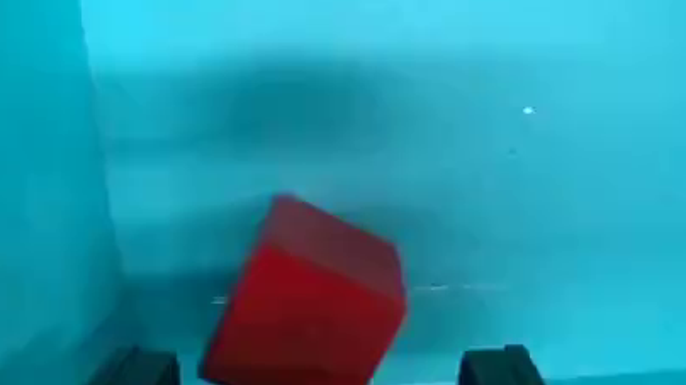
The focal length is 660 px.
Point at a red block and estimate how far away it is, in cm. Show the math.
Position in the image: (306, 309)
Opposite edges: (236, 282), (386, 351)
Apparent size = √((386 − 236)² + (351 − 282)²) = 165 px
Physical size ≈ 4.7 cm
Distance from the camera = focal length × physical size / apparent size = 660 × 4.7 / 165 = 18.8 cm
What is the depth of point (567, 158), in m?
0.239
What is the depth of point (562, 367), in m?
0.265
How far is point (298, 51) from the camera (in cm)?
22.0
